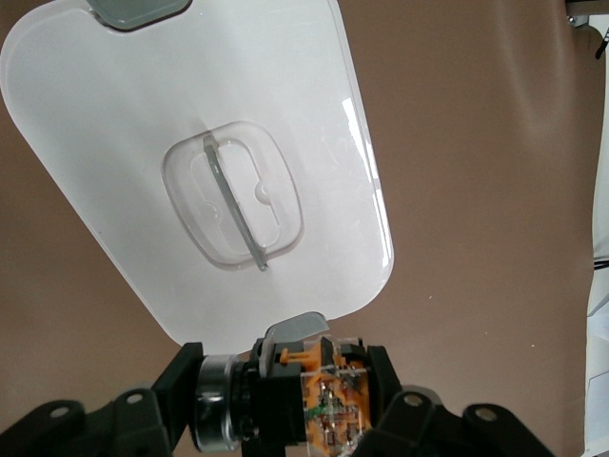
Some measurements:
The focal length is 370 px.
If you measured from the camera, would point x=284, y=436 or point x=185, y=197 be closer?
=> Should be point x=284, y=436.
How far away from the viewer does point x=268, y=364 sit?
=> Approximately 0.131 metres.
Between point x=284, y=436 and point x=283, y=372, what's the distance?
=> About 0.021 metres, straight-line.
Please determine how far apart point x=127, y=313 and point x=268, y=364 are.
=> Looks like 0.436 metres.
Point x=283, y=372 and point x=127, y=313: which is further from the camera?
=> Point x=127, y=313.
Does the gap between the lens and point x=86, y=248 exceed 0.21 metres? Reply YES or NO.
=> YES
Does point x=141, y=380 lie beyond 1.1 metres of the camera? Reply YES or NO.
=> NO
